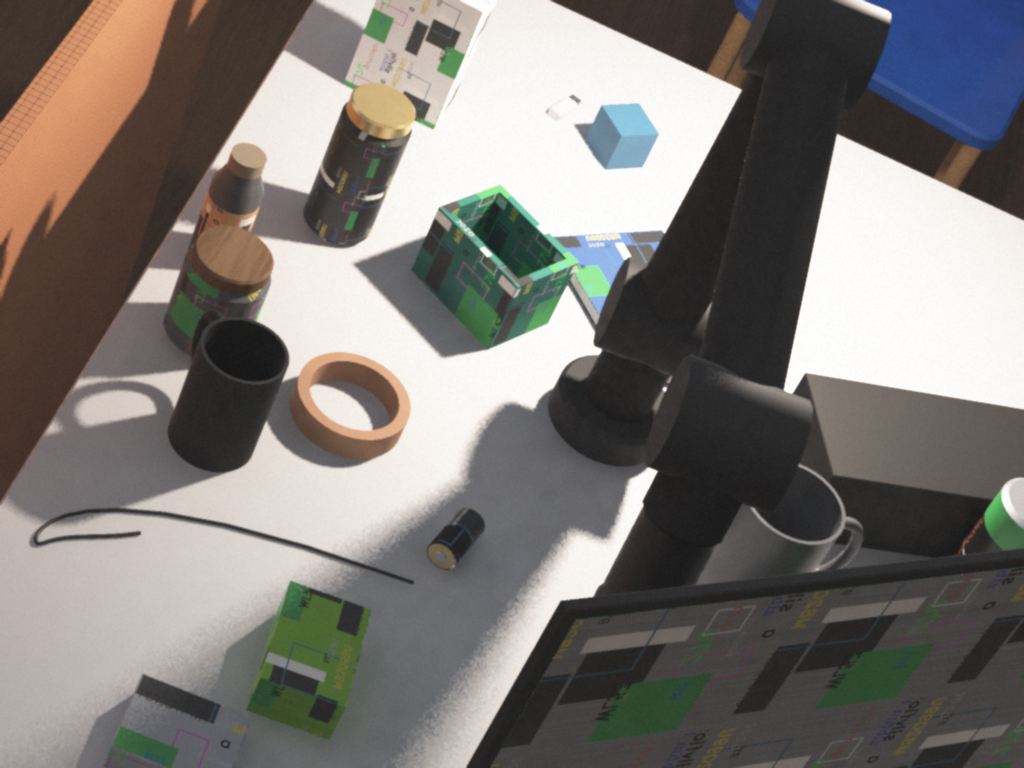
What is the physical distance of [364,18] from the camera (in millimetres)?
2397

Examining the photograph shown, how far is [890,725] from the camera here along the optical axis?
1569 mm

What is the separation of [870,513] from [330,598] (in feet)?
1.684

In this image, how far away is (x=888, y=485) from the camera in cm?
206.1

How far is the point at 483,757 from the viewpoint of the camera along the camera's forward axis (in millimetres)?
1395

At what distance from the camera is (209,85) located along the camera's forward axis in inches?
148.16

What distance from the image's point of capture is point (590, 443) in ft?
6.770

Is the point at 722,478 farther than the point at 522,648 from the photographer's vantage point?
No

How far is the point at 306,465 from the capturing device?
6.438ft

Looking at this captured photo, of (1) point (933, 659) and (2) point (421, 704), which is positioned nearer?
(1) point (933, 659)

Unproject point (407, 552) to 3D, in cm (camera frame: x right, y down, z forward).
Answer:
(-8.2, 13.2, 193.5)

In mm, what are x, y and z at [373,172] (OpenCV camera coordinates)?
(-117, -179, 2093)

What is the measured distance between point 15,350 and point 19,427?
10.40 inches

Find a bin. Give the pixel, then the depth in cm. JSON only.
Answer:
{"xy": [494, 266], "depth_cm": 209.0}

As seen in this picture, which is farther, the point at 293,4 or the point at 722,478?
the point at 293,4

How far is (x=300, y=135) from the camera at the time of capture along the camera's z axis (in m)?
2.241

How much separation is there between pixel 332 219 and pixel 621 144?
345 mm

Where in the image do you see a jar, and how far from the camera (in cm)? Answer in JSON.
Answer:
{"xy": [218, 281], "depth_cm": 194.0}

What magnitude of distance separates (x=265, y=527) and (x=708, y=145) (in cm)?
75.2
